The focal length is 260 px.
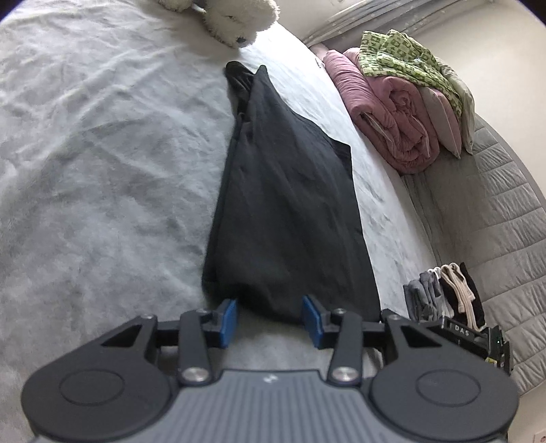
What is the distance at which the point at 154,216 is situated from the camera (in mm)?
139

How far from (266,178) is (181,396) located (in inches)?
7.76

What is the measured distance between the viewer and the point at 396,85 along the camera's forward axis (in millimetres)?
753

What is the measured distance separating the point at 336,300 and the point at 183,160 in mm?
182

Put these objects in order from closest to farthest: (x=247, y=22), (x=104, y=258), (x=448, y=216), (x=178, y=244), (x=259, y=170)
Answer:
(x=104, y=258)
(x=178, y=244)
(x=259, y=170)
(x=247, y=22)
(x=448, y=216)

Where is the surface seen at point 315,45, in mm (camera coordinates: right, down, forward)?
(393, -1668, 1691)

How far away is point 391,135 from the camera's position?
906 millimetres

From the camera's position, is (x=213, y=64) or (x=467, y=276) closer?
(x=213, y=64)

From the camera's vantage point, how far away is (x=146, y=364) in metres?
0.056

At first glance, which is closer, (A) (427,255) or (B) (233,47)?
(B) (233,47)

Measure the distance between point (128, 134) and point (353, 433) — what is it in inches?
7.39

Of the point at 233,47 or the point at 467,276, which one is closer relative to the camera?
the point at 233,47

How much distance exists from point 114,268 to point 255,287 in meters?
0.090

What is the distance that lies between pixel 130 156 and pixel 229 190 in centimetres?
7.6

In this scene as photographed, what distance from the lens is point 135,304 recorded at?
0.111 metres

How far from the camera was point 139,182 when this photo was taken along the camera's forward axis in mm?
139

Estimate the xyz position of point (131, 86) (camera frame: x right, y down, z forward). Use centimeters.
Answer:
(-11.2, -12.4, 15.6)

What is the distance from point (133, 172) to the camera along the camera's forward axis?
13.8 centimetres

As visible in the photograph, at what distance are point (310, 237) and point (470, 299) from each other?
1.280 ft

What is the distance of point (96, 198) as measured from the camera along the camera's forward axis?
0.114 meters

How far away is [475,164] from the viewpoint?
90.3cm

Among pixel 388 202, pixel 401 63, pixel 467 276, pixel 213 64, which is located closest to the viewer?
pixel 213 64

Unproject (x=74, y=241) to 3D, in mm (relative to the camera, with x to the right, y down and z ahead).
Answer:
(-95, 1, 97)
